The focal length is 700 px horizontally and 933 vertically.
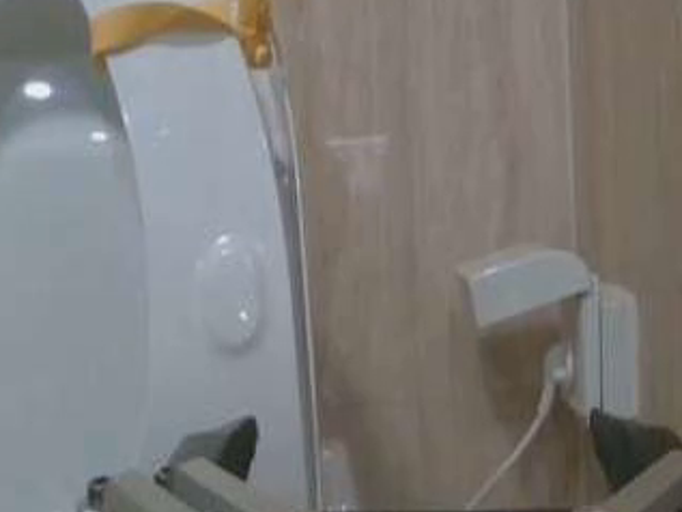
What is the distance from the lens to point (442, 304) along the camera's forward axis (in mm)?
712

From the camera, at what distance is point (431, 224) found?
71.5 cm

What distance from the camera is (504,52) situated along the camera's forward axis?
721 millimetres

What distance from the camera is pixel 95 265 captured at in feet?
1.551

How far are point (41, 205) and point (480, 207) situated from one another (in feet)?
1.360

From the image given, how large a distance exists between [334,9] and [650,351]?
40.6 centimetres

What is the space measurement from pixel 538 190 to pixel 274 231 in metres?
0.418

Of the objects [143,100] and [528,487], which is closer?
[143,100]

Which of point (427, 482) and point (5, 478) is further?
point (427, 482)

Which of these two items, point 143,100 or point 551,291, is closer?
point 143,100

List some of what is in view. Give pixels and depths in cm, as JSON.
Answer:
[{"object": "lid", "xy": [7, 345], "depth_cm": 46.5}]

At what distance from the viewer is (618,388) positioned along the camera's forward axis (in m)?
0.638

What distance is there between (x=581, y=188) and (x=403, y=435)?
26.6cm

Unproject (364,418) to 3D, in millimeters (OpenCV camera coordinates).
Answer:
(26, 123, 720)

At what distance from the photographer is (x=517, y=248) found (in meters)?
0.693

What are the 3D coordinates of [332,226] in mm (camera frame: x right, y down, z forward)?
(-7, -24, 722)

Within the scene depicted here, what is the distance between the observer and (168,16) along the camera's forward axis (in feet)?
1.368

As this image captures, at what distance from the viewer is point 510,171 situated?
71.2 centimetres
